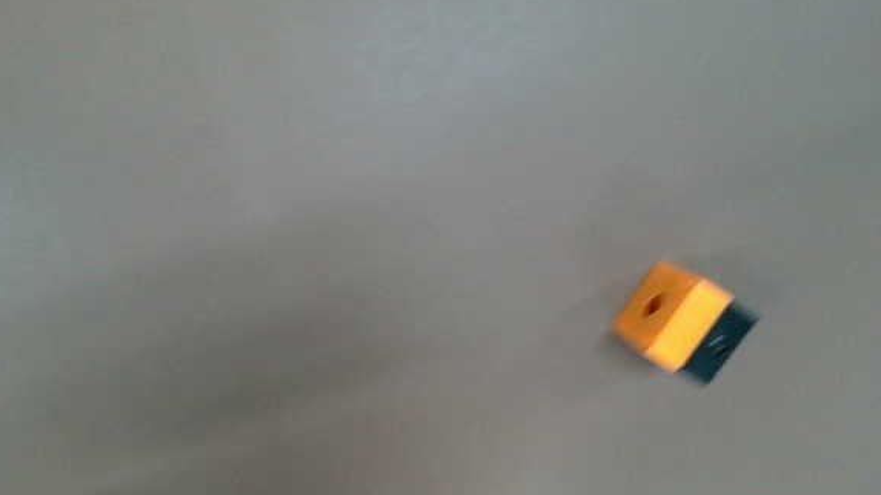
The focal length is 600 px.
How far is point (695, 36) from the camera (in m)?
0.49
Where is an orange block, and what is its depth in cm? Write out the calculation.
Position in the image: (674, 309)
Edge pixels: (642, 354), (698, 275)
Size in pixels = sqrt((698 - 642)^2 + (354 - 275)^2) = 97 px
True size ≈ 7.8 cm
Depth = focal length * true size / size in pixels = 600 * 7.8 / 97 = 48.2 cm
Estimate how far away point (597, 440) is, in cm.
58.9
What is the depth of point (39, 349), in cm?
52.9
